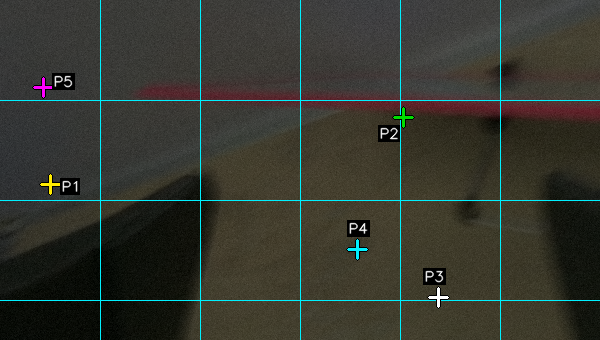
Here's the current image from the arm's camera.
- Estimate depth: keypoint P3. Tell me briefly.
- 48.2 cm or so.
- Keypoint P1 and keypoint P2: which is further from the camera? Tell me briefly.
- Keypoint P1, by depth.
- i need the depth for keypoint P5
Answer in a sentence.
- It's 72.5 cm away.
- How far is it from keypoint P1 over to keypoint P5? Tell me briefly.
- Roughly 22.9 cm in a straight line.
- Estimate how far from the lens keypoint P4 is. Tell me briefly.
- Depth: 55.7 cm.
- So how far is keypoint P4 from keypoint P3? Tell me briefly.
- Straight line: 10.2 cm.
